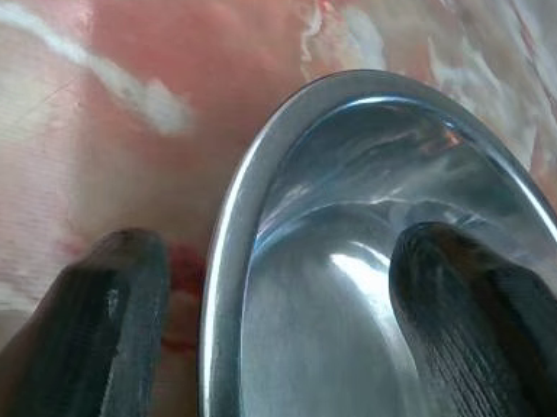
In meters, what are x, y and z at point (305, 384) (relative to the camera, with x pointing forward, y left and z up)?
(0.157, -0.007, -0.047)

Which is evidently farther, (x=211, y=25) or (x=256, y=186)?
(x=211, y=25)

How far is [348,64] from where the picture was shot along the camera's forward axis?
0.755ft

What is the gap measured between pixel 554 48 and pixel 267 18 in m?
0.32

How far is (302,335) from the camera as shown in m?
0.16

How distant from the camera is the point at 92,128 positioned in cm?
13.9

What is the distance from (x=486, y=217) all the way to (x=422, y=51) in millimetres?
110

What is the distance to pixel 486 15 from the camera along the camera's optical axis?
0.36 metres

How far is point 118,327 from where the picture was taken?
6.9 cm

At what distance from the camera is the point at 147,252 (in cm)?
9.4

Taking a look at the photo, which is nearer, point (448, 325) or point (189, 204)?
point (448, 325)

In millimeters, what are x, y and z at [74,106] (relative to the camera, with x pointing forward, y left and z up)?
(137, 49, 24)

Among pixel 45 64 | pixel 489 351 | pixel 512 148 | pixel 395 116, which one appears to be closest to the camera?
pixel 489 351

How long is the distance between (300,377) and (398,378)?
0.04 meters

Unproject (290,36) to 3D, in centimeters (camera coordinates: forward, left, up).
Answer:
(20.9, -0.4, 6.1)

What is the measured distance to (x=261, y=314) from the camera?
15.2 cm

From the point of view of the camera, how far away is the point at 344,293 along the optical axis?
6.97 inches

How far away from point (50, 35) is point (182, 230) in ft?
0.19

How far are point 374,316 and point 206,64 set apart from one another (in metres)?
0.09

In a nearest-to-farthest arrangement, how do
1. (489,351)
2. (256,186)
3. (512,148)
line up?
(489,351), (256,186), (512,148)

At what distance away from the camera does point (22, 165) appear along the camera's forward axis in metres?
0.12

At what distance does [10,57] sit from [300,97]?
67 millimetres

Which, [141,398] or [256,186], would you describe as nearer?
[141,398]
